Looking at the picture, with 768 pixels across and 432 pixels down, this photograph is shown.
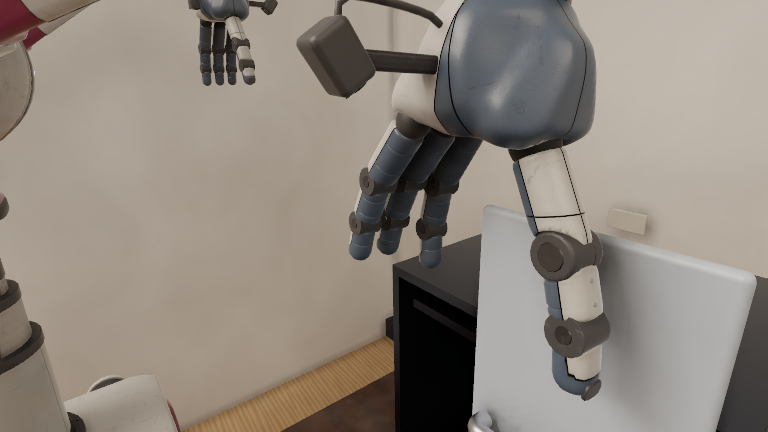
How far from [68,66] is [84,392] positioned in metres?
0.93

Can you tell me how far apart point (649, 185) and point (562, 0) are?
100.9 cm

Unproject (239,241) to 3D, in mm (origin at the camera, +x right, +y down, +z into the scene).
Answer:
(-494, 87, 1431)

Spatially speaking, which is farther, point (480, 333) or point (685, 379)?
point (480, 333)

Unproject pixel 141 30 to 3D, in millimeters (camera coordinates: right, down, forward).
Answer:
(-652, -499, 1125)

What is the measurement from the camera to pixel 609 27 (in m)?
1.01

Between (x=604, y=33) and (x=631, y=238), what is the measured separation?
20.18 inches

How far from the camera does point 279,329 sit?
1611 mm

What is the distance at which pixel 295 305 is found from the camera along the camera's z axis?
5.350 ft

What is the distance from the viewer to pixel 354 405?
0.56m

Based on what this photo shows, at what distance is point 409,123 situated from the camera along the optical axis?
213 millimetres

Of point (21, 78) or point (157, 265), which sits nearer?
point (21, 78)

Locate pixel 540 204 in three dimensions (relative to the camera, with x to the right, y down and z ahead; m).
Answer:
(0.066, -0.005, 0.177)

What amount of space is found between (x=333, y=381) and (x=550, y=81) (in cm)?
170.7

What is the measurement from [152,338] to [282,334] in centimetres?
45.7

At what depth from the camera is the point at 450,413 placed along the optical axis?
17.65 inches

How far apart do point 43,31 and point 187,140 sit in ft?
1.66

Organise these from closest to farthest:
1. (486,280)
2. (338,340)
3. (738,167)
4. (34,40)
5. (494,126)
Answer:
(494,126), (486,280), (34,40), (738,167), (338,340)

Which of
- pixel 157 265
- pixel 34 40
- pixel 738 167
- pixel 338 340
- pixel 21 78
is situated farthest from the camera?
pixel 338 340

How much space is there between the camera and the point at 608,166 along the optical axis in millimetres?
1075

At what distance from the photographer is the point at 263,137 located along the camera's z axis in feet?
4.59

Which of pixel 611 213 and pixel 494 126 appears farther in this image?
pixel 611 213

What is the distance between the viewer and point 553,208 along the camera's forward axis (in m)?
0.17
